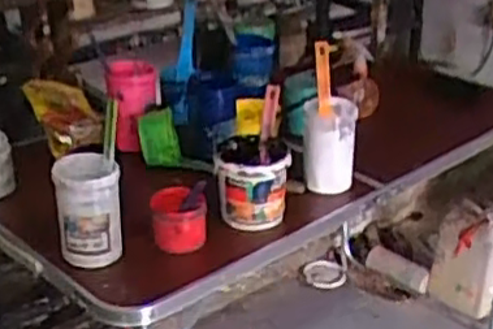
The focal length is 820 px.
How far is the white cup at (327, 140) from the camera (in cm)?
148.2
